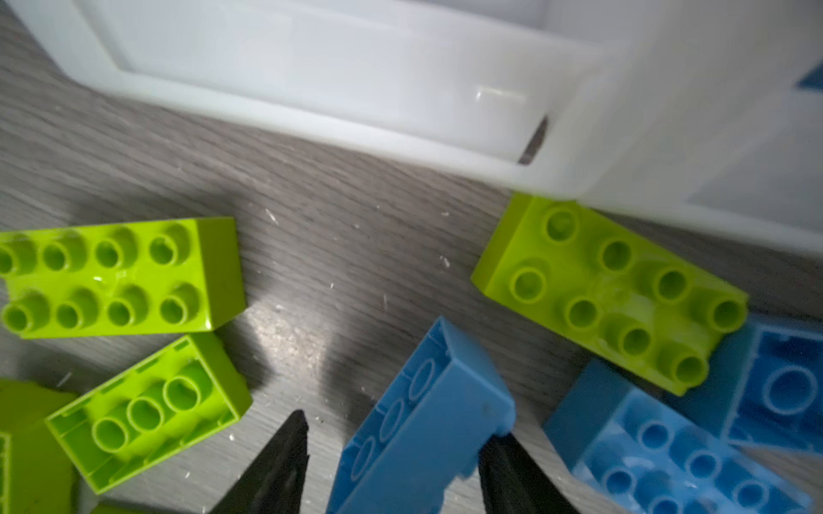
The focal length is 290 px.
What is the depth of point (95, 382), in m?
0.112
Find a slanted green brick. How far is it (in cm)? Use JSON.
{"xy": [181, 395], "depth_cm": 10.0}
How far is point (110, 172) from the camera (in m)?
0.099
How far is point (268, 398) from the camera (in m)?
0.109
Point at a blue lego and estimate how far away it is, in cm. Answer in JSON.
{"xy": [447, 404], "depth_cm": 7.2}
